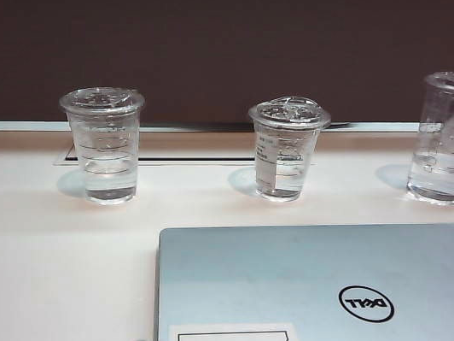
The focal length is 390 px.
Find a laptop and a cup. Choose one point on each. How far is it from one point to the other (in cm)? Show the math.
Laptop: pixel (363, 291), depth ≈ 31.9 cm
Cup: pixel (101, 114), depth ≈ 42.1 cm
Gap across the image ≈ 29.2 cm
Depth gap = 42.1 - 31.9 = 10.2 cm
Straight-line distance = sqrt(gap across the image^2 + depth gap^2) = sqrt(29.2^2 + 10.2^2) = 30.9 cm
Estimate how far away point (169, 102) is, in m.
0.698
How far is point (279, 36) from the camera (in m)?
0.647
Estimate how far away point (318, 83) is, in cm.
68.8
